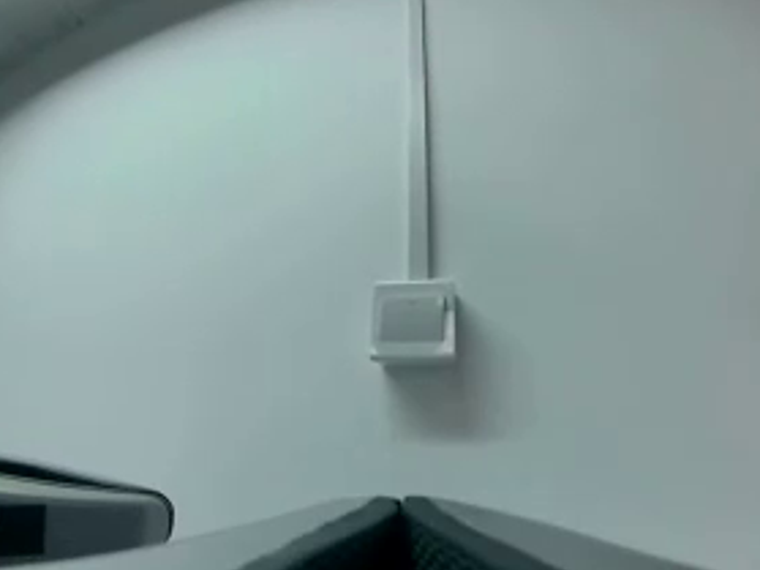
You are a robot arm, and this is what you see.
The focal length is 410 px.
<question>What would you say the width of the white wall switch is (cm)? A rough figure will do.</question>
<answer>9 cm</answer>
